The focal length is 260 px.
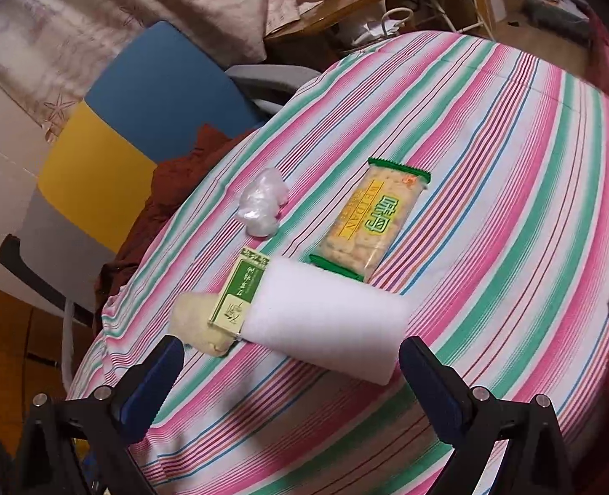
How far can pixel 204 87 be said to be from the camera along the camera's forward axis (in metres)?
0.67

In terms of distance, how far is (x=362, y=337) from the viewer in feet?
0.47

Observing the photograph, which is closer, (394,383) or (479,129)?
(394,383)

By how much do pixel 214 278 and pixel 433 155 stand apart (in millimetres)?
258

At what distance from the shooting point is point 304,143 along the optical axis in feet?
0.98

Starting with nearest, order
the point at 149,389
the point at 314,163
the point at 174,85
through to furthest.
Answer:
1. the point at 149,389
2. the point at 314,163
3. the point at 174,85

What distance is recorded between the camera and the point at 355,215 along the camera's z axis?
0.20 metres

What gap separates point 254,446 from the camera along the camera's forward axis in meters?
0.17

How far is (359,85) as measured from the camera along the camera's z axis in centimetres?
30.4

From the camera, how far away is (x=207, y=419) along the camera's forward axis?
0.20 meters

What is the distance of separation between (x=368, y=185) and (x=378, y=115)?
0.12m

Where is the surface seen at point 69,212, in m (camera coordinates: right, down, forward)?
(-0.848, -0.142, 0.648)

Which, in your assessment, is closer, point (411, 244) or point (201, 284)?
point (411, 244)

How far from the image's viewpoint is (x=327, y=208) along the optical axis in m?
0.24

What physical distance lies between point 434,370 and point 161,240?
405mm

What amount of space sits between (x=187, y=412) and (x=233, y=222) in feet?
0.73

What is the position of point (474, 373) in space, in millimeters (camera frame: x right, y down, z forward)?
(108, 76, 122)

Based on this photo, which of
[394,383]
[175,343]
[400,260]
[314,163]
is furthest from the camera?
[314,163]

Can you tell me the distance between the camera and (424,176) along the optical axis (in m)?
0.19

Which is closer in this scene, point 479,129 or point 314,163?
point 479,129

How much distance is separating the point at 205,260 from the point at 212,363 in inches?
4.92

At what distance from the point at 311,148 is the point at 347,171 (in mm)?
66

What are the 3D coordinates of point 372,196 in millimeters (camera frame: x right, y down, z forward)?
(54, -40, 197)
